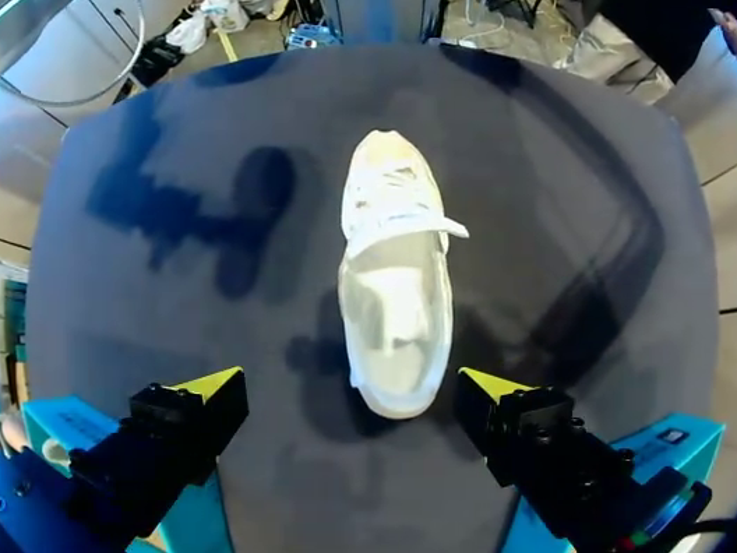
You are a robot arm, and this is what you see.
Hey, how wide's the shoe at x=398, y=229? Approximately 79 mm.
